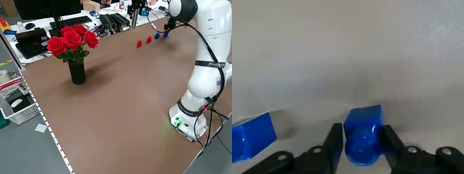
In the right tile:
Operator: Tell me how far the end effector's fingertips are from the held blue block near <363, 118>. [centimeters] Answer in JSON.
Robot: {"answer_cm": 1.0}
